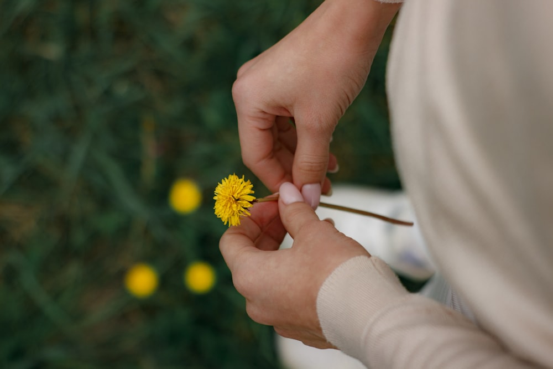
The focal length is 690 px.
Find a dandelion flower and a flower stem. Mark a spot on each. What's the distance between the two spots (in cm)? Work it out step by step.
Dandelion flower: pixel (233, 199), depth: about 51.4 cm
Flower stem: pixel (346, 209), depth: about 53.9 cm
Gap across the image: about 8.6 cm
Depth gap = 53.9 - 51.4 = 2.5 cm
Straight-line distance = sqrt(gap across the image^2 + depth gap^2) = sqrt(8.6^2 + 2.5^2) = 9.0 cm
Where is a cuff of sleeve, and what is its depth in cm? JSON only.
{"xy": [355, 300], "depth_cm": 42.6}
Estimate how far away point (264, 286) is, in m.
0.47
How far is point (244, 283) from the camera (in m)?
0.48
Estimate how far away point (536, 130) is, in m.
0.35
